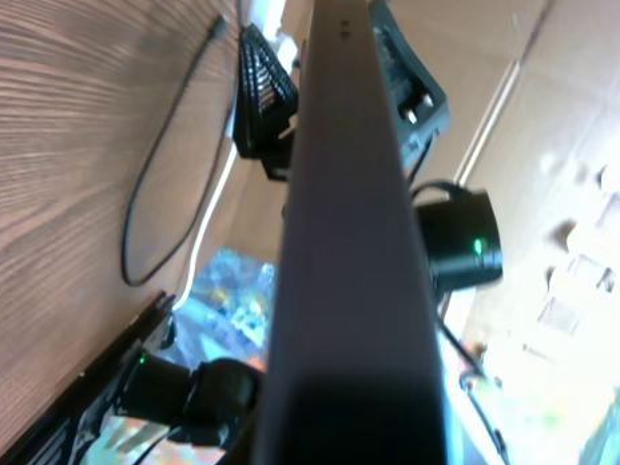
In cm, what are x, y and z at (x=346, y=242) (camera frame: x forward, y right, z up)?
(6.2, 0.5, -0.1)

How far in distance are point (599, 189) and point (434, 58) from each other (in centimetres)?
45.5

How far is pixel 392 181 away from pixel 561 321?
1137mm

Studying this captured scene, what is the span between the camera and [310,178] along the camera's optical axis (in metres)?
0.072

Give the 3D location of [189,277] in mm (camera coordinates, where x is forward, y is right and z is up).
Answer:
(684, -190, -70)

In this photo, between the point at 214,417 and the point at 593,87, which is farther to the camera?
the point at 593,87

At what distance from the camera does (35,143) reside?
222 mm

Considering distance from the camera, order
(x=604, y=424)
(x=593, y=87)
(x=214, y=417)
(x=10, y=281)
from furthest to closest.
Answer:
(x=604, y=424) → (x=593, y=87) → (x=10, y=281) → (x=214, y=417)

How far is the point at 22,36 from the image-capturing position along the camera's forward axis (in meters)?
0.187

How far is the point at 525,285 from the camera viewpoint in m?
1.002

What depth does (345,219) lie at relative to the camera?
0.065 metres

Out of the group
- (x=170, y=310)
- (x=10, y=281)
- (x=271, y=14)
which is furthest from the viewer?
(x=170, y=310)

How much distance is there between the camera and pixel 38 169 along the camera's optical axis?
0.232 meters

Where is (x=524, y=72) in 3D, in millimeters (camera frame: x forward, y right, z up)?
(866, 433, 322)

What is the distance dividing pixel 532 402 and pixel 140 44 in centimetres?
119.1

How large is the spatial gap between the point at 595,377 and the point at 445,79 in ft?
2.665

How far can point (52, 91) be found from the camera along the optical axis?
220mm

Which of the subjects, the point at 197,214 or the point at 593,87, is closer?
the point at 197,214

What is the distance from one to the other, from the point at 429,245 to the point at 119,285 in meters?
0.293

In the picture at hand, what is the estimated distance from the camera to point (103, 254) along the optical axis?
35.7 cm

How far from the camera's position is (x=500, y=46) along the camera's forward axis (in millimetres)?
855

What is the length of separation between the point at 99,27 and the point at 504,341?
107.1 centimetres
